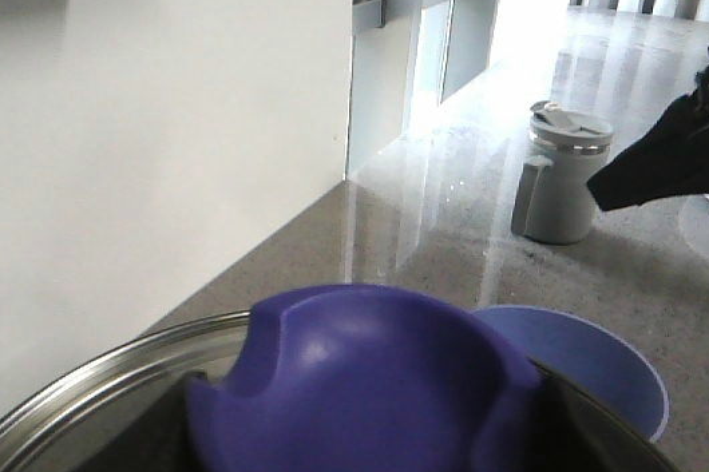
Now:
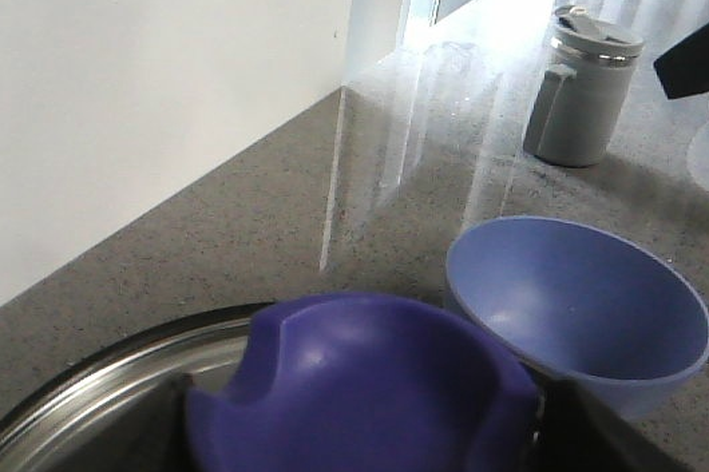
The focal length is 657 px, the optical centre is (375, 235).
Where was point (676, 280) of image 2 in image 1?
[637, 358]
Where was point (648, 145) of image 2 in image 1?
[633, 217]
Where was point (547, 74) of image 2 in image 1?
[525, 165]
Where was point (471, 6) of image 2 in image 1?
[472, 86]
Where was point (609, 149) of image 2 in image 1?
[594, 224]
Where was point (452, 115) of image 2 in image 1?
[447, 201]
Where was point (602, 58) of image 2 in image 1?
[576, 148]
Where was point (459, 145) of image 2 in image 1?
[453, 229]
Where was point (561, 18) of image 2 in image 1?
[536, 113]
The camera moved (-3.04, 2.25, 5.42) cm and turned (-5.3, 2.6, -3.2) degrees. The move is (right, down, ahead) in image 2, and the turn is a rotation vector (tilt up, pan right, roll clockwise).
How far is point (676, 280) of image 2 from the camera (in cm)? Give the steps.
Same point in image 1: (637, 358)
Lens distortion: small
With the camera's turn undone = (637, 358) rotated by (5.3, -2.6, 3.2) degrees = (594, 308)
Parallax in x = 594 - 676 = -82 px
Pixels from centre = 594 - 375 = 219 px
Depth = (focal length × move right - pixels from centre × move ahead) / parallax = (657 × (-3.04) - 219 × 5.42) / (-82) = (-1997.28 - 1186.98) / (-82) = -3184.26 / (-82) = 38.8 cm
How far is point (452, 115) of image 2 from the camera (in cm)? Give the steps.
Same point in image 1: (447, 201)
Lens distortion: small
With the camera's turn undone = (447, 201) rotated by (5.3, -2.6, 3.2) degrees = (421, 143)
Parallax in x = 421 - 452 = -31 px
Pixels from centre = 421 - 375 = 46 px
Depth = (focal length × move right - pixels from centre × move ahead) / parallax = (657 × (-3.04) - 46 × 5.42) / (-31) = (-1997.28 - 249.32) / (-31) = -2246.6 / (-31) = 72.5 cm
